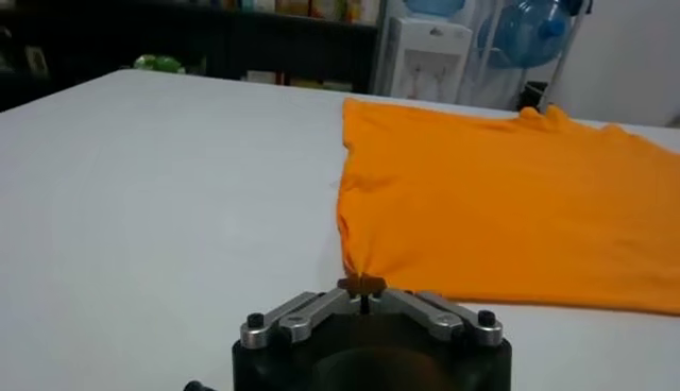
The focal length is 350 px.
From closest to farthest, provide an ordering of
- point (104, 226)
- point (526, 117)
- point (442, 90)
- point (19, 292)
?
point (19, 292) < point (104, 226) < point (526, 117) < point (442, 90)

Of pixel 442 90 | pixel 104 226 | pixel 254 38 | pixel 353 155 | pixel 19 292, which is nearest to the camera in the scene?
pixel 19 292

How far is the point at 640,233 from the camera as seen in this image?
0.34m

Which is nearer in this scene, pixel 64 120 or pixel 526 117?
pixel 64 120

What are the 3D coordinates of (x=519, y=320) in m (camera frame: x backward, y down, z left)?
(-0.231, 0.079, -0.118)

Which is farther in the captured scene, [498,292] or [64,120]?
[64,120]

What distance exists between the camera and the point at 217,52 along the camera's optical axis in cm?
174.1

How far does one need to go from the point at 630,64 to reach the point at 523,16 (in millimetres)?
883

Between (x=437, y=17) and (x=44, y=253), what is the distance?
1567mm

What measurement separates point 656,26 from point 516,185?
6.782 feet

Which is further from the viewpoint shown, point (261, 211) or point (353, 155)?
point (353, 155)

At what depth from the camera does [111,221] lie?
0.28 m

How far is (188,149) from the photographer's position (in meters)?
0.40

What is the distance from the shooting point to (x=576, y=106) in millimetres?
1915

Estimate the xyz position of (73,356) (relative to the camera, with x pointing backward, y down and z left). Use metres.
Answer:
(-0.182, 0.081, 0.140)

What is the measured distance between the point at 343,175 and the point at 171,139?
21.3 centimetres

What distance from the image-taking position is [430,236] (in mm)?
296

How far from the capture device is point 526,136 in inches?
22.02

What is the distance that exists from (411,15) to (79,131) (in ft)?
4.61

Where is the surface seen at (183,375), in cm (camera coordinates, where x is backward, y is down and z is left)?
(-18.0, 9.0, 8.1)

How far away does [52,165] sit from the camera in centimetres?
33.8

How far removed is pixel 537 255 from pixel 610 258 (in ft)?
0.22

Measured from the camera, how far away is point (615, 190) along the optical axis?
41.2 centimetres
